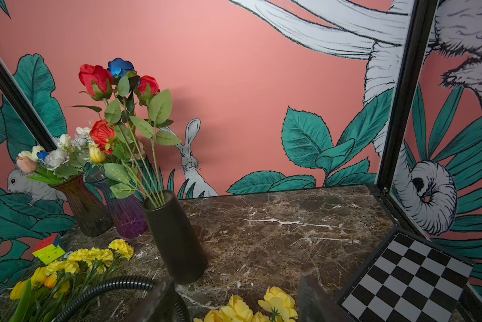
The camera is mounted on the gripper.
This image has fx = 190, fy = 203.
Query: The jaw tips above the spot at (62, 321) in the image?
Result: Yes
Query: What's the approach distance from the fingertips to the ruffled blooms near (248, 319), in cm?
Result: 13.1 centimetres
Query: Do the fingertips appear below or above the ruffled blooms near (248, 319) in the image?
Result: Above
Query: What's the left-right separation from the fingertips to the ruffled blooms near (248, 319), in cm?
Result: Right by 2.2 centimetres
